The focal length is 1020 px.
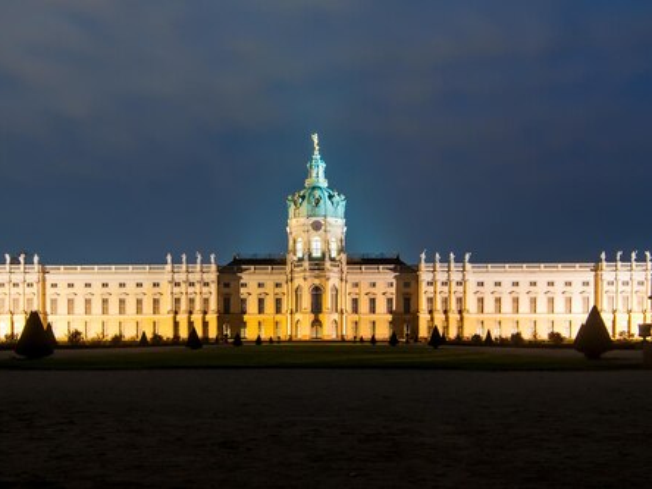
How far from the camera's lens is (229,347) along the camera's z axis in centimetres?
6925

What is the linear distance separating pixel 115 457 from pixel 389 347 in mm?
59316

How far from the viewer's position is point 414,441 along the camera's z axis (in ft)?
42.6

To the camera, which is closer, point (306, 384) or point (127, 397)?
point (127, 397)

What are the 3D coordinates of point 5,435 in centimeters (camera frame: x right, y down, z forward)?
(-429, 256, 1363)

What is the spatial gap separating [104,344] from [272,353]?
2580 centimetres

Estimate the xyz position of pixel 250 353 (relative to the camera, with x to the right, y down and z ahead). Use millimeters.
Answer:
(-3803, 5464, 51308)

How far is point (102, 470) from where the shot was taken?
1062 cm

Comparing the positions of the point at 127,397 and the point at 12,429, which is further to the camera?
the point at 127,397

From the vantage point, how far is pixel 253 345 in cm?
7364

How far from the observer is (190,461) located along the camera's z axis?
36.9 feet

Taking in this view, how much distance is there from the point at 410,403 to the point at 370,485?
9.09 m

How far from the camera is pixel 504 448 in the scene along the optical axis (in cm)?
1222

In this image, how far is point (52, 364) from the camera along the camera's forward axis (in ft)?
118

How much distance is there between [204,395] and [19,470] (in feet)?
33.7

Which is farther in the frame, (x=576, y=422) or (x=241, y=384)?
(x=241, y=384)

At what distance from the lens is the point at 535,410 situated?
673 inches

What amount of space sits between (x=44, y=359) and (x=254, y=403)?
87.2 feet

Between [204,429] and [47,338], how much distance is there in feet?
106

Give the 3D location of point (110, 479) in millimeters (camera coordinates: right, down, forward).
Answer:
(-2134, 2331, 10112)

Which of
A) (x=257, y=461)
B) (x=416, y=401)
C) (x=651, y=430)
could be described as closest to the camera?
(x=257, y=461)

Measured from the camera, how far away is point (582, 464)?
36.0ft

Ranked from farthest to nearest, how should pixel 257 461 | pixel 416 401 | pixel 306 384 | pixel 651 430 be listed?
pixel 306 384, pixel 416 401, pixel 651 430, pixel 257 461
